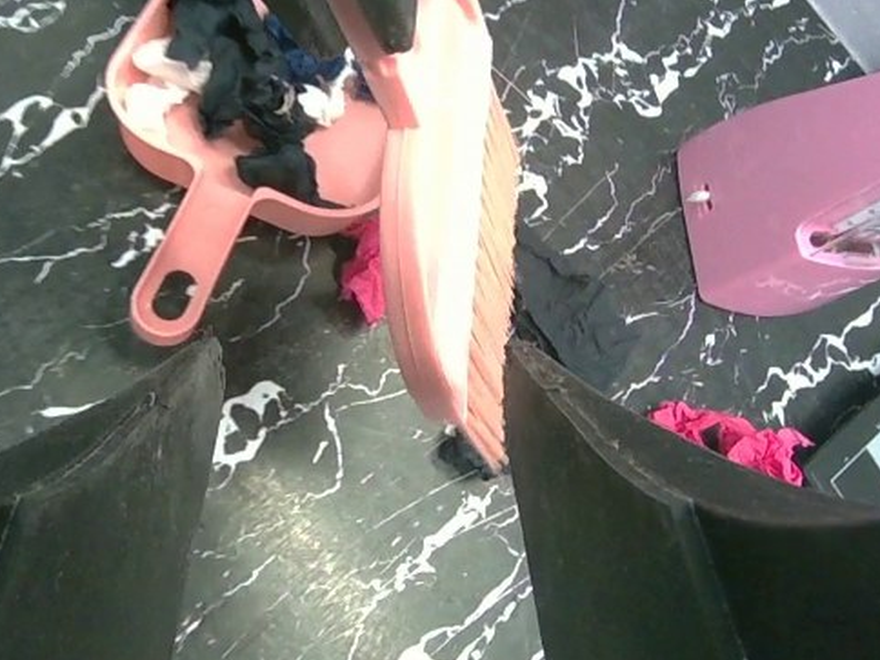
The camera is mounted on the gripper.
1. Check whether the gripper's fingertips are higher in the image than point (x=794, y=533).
yep
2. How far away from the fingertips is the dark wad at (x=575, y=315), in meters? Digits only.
0.244
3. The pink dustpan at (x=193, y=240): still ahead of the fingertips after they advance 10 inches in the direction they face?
nope
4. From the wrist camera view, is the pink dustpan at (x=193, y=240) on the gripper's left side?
yep
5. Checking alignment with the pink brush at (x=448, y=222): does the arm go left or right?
right
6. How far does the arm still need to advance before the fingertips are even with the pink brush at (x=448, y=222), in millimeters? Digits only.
38
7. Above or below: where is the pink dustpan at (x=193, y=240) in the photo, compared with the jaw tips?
above
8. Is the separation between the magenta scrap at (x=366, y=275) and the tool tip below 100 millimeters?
nope
